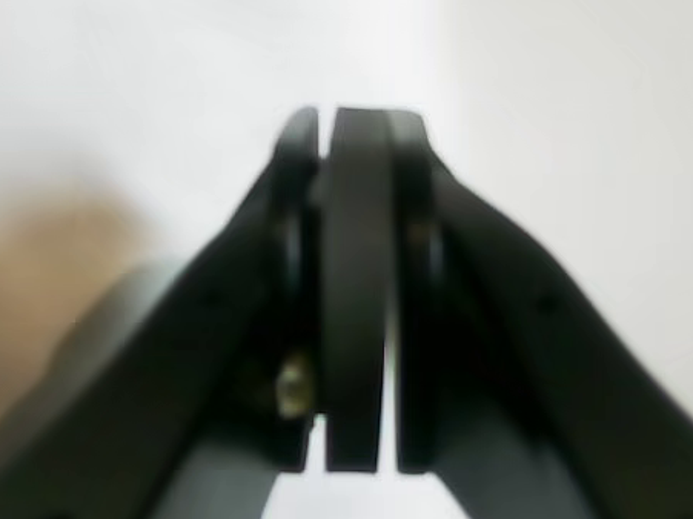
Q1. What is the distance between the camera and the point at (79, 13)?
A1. 20 centimetres

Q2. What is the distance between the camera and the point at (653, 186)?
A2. 26 centimetres

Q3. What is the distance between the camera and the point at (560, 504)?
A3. 7 centimetres

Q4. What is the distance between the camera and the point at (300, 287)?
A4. 10 centimetres

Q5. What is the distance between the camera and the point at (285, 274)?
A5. 9 centimetres

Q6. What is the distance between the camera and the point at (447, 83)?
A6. 24 centimetres

